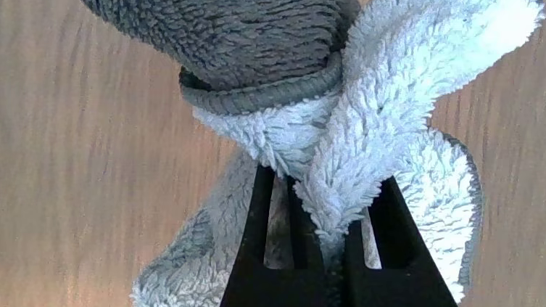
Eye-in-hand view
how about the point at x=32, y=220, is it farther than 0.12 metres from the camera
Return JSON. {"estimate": true}
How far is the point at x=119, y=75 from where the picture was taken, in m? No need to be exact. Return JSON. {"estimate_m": 0.28}
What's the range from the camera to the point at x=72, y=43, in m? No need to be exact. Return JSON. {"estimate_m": 0.27}
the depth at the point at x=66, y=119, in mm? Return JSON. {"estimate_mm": 287}
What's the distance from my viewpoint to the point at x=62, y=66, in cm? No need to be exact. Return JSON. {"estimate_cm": 28}
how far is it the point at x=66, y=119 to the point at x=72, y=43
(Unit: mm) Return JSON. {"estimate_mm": 47}
